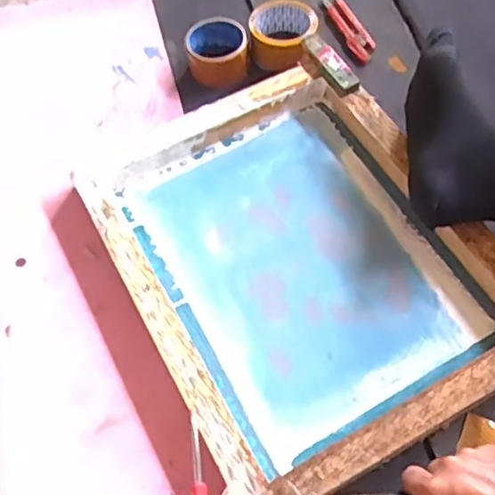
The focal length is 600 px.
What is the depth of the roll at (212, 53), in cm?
83.6
